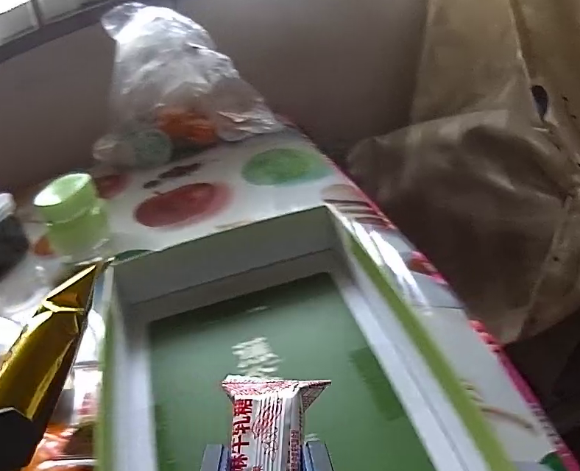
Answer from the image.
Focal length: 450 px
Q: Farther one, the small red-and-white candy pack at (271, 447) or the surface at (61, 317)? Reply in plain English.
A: Of the small red-and-white candy pack at (271, 447) and the surface at (61, 317), the more remote from the camera is the surface at (61, 317).
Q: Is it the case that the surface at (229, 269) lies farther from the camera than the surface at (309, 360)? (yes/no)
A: yes
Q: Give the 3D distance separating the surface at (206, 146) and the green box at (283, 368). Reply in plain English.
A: The straight-line distance between the surface at (206, 146) and the green box at (283, 368) is 38 centimetres.
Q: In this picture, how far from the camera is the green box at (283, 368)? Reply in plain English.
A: The range from the camera to the green box at (283, 368) is 22 centimetres.
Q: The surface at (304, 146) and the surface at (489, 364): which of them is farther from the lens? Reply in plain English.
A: Measured from the camera, the farther of the surface at (304, 146) and the surface at (489, 364) is the surface at (304, 146).
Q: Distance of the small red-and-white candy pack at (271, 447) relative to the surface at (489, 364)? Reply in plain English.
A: A string stretched from the surface at (489, 364) to the small red-and-white candy pack at (271, 447) would measure 15 centimetres.
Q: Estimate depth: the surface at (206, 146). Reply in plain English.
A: Seen from the camera, the surface at (206, 146) lies at a depth of 54 centimetres.
